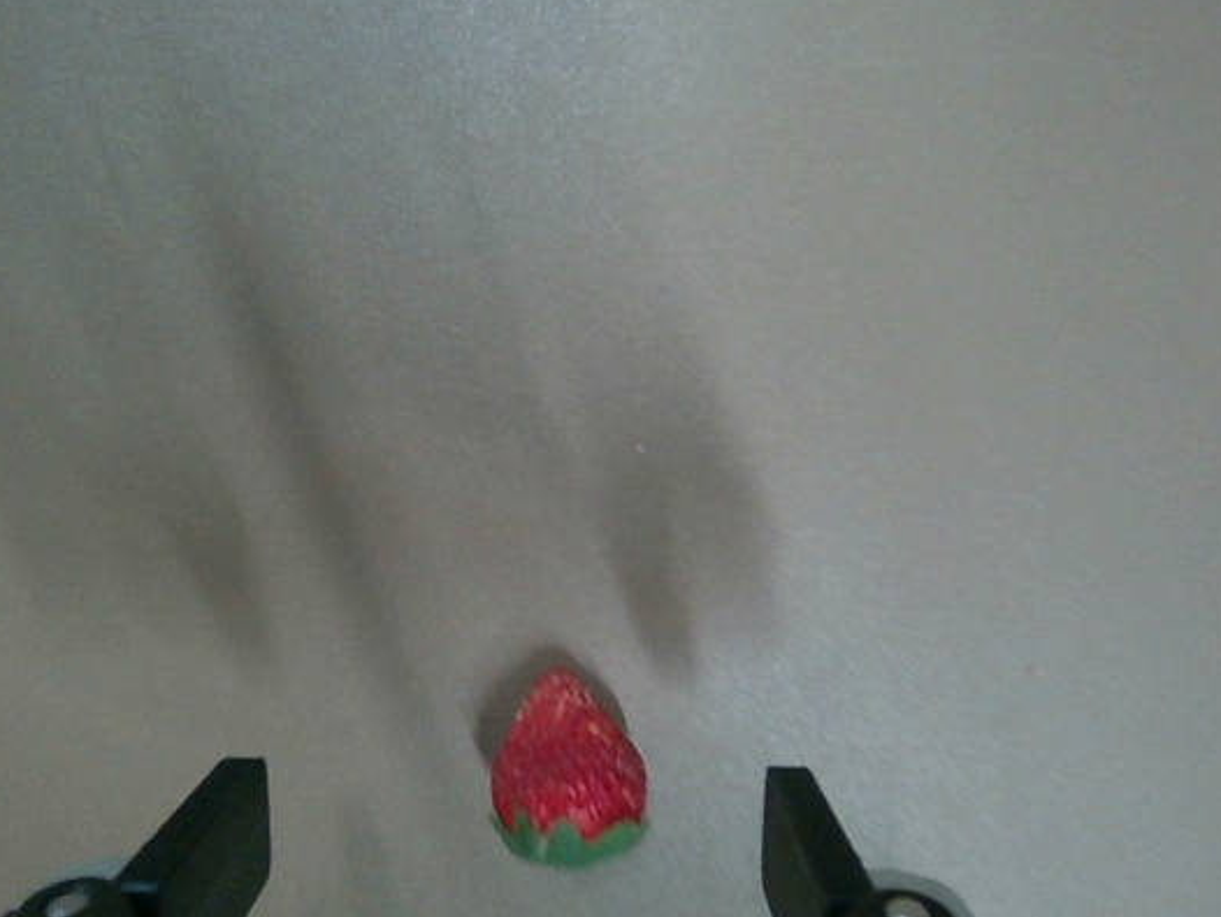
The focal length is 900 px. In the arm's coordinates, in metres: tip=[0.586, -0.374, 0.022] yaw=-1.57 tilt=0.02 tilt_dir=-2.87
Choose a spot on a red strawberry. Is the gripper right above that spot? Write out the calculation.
Red strawberry: at (569, 771)
Spot straight below the gripper: (521, 790)
Offset right in the picture ≈ 0.009 m
Offset up in the picture ≈ 0.003 m
Picture right, in the arm's axes = (cos(yaw), sin(yaw)) = (cos(-1.57), sin(-1.57)) = (0.001, -1.000)
Picture up, in the arm's axes = (-sin(yaw), cos(yaw)) = (1.000, 0.001)
Move = offset right × picture right + offset up × picture up = 0.009 × (0.001, -1.000) + 0.003 × (1.000, 0.001) = (0.003, -0.009) m
Goal = tip + move = (0.586, -0.374) + (0.003, -0.009) = (0.589, -0.383) m
Length of the move = √(0.003² + (-0.009)²) = 0.009 m
Lined up (within 0.02 m)? 0.009 < 0.02, so yes
